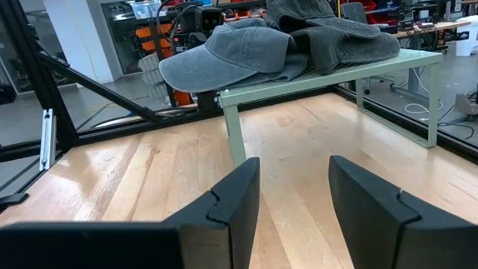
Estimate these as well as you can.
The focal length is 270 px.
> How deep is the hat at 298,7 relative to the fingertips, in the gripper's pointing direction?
Still 12.5 in.
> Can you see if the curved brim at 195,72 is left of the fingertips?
Yep.
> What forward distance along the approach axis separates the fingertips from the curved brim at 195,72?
11.3 in or so.
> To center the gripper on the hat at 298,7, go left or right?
It's right for the hat at 298,7.
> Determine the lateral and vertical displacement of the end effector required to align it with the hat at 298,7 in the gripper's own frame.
Move the gripper 1.3 in right and 2.9 in up.
